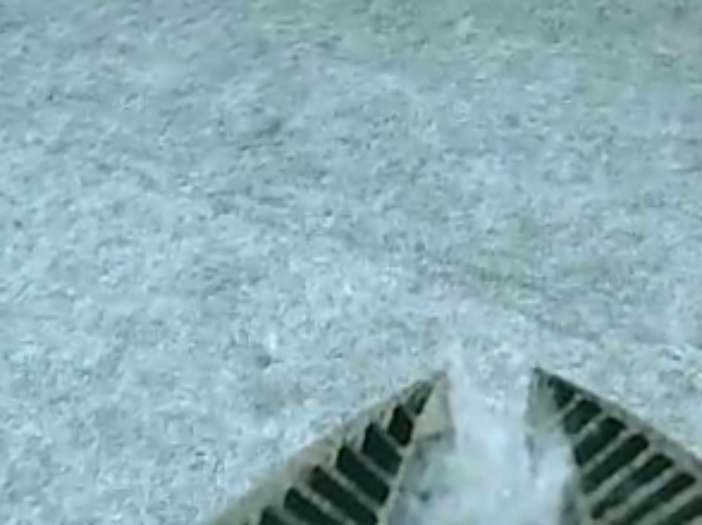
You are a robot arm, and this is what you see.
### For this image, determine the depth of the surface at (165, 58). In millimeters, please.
323 millimeters.

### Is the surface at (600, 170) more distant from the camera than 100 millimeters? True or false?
True

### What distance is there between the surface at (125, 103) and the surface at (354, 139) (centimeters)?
About 7 centimeters, straight-line.

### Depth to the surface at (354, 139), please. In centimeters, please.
The depth is 28 centimeters.

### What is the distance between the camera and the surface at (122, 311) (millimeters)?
Looks like 262 millimeters.

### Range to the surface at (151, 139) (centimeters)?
Approximately 30 centimeters.

